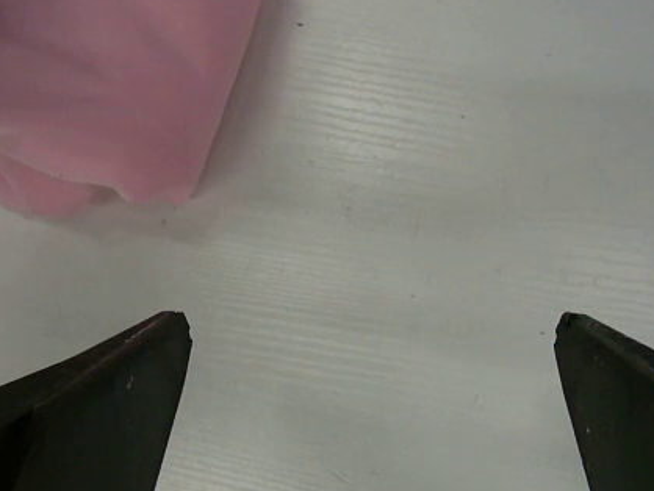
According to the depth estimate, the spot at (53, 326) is 263 mm from the camera.
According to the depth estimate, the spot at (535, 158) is 235 mm from the camera.
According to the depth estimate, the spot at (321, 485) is 240 mm from the camera.
